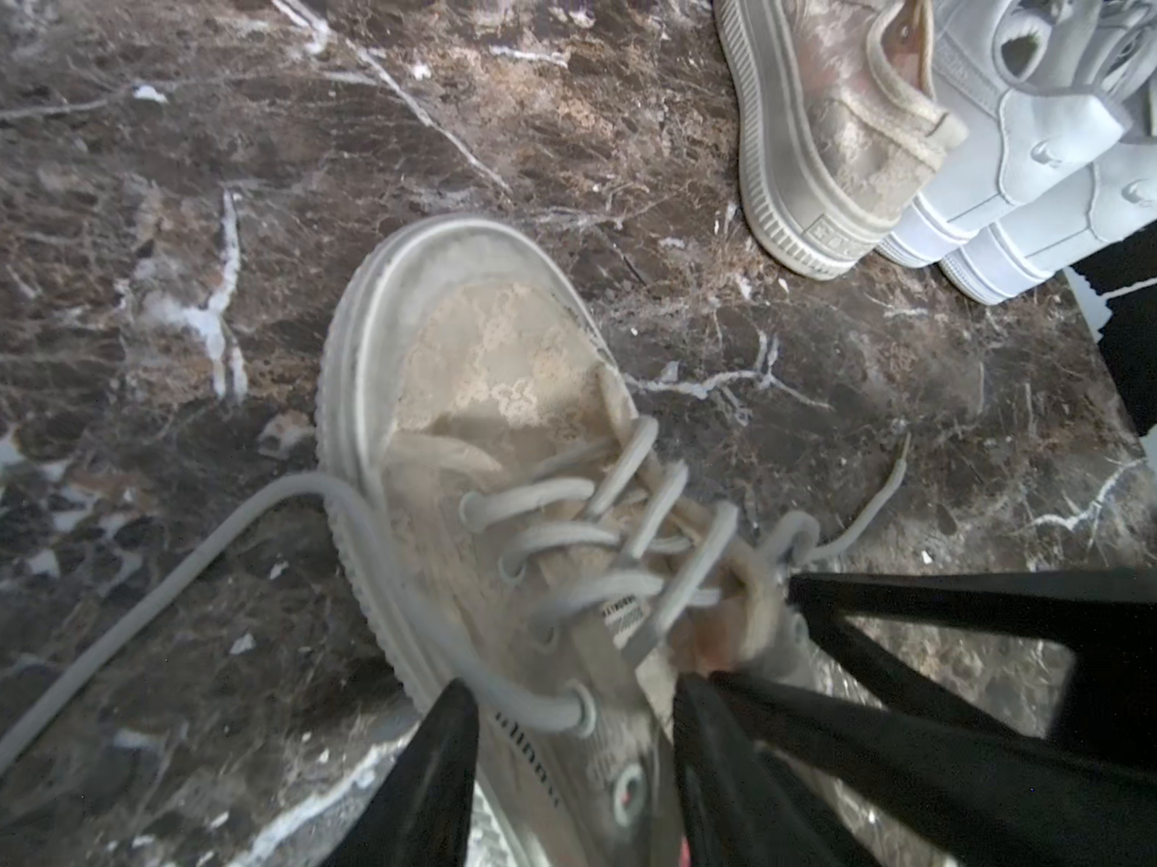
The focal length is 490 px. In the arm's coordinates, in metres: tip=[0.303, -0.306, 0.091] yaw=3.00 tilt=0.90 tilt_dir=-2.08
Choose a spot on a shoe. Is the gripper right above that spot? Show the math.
Shoe: at (847, 139)
Spot straight below the gripper: (472, 660)
Error right in the image ≈ 0.150 m
Error up in the image ≈ 0.211 m
Image right, in the arm's axes = (cos(yaw), sin(yaw)) = (cos(3.00), sin(3.00)) = (-0.990, 0.141)
Image up, in the arm's axes = (-sin(yaw), cos(yaw)) = (-0.141, -0.990)
Move = error right * image right + error up * image up = 0.150 * (-0.990, 0.141) + 0.211 * (-0.141, -0.990) = (-0.178, -0.188) m
Target = tip + move = (0.303, -0.306) + (-0.178, -0.188) = (0.125, -0.494) m
Distance to move = sqrt((-0.178)^2 + (-0.188)^2) = 0.259 m
Lined up (within 0.02 m)? 0.259 >= 0.02, so no
